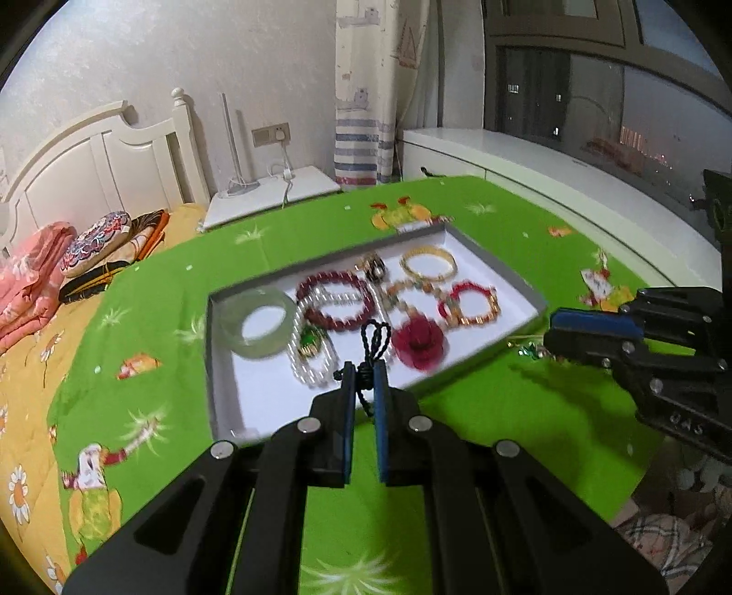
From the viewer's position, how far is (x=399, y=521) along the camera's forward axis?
0.135 m

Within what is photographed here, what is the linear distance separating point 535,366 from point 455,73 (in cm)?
104.5

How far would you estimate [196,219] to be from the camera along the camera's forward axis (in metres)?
0.945

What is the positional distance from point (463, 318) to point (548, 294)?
124mm

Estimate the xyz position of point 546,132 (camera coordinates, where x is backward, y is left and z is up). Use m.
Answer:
(-0.712, -0.639, 0.594)

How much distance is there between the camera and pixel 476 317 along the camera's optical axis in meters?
0.246

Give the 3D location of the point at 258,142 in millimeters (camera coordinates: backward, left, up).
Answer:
(-1088, 492, 733)

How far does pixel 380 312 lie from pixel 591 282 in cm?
28.7

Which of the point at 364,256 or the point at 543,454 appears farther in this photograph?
the point at 364,256

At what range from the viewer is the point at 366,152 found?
0.972 metres

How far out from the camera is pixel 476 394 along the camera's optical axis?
199 mm

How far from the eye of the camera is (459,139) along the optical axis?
0.652m

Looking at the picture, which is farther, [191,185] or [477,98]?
[191,185]

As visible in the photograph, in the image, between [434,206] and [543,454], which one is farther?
[434,206]

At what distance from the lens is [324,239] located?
1.256 feet

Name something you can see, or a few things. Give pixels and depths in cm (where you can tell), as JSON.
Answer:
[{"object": "black cord", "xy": [373, 342]}, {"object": "white counter", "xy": [526, 160], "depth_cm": 49.9}, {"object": "dark red bead bracelet", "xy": [333, 298]}, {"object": "gold bangle", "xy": [427, 263]}, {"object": "jade bangle", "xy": [256, 324]}, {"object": "red flower", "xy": [417, 343], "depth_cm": 21.3}]

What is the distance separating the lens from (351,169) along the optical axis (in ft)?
3.321

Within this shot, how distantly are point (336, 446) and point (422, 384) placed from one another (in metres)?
0.121
